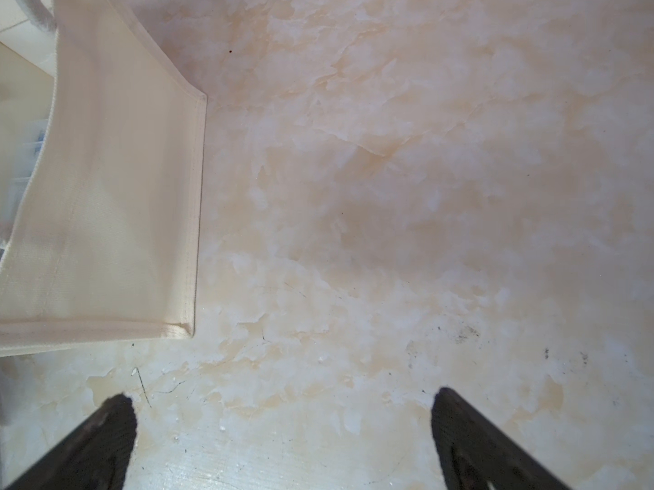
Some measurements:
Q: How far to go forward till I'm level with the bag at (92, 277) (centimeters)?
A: Approx. 10.1 cm.
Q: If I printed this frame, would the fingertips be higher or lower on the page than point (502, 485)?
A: Higher.
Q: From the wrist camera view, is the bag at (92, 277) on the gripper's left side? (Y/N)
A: Y.
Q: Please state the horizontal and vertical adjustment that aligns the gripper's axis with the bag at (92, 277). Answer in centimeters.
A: Left 12.5 cm, down 2.1 cm.
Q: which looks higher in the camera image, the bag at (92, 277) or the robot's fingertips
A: The bag at (92, 277).
